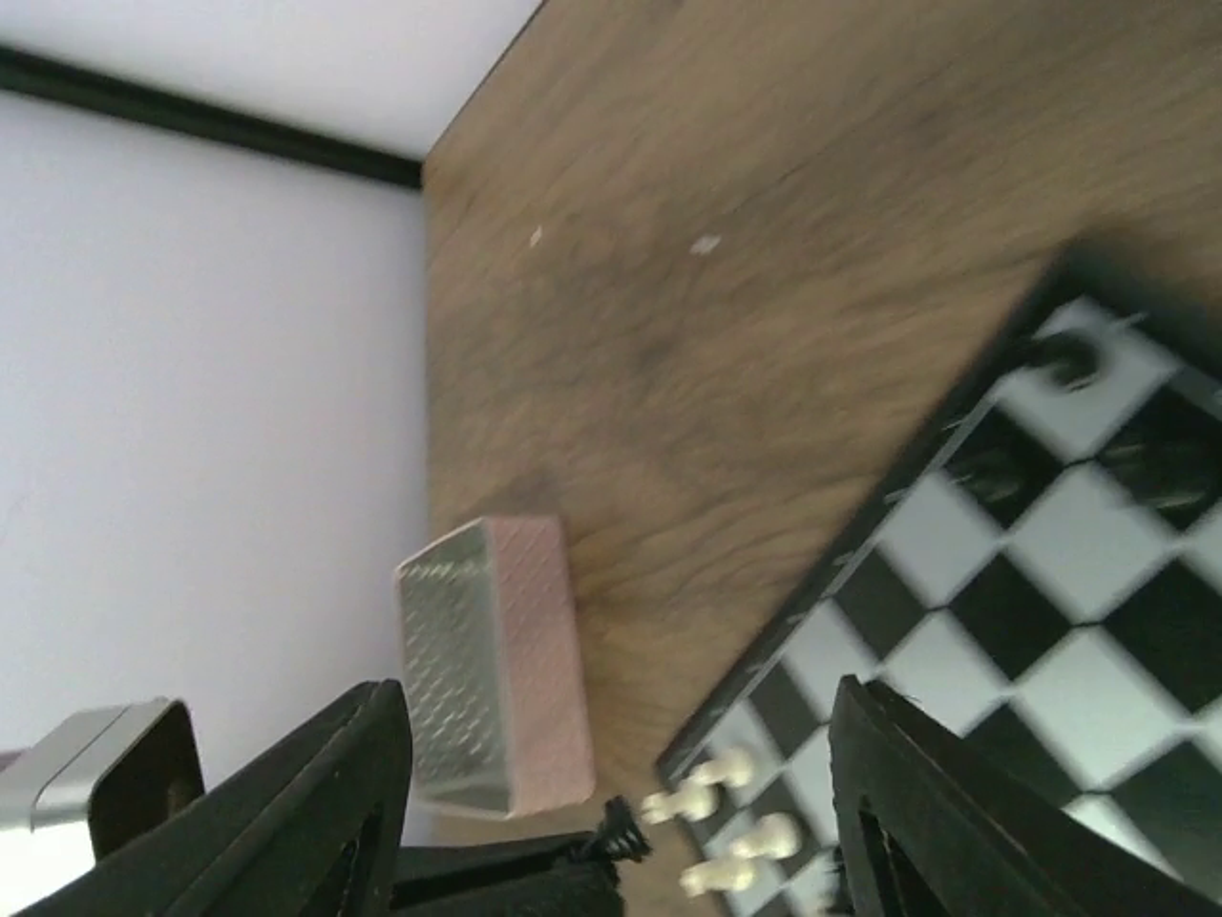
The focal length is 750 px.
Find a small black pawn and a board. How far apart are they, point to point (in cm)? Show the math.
Small black pawn: pixel (1066, 354), depth ≈ 20.8 cm
Board: pixel (1024, 577), depth ≈ 21.8 cm
Gap across the image ≈ 6.5 cm
Depth gap = 21.8 - 20.8 = 1.0 cm
Total distance = sqrt(gap across the image^2 + depth gap^2) = sqrt(6.5^2 + 1.0^2) = 6.6 cm
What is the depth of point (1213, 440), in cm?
18.1
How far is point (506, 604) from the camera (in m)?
0.43
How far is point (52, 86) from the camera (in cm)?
59.6
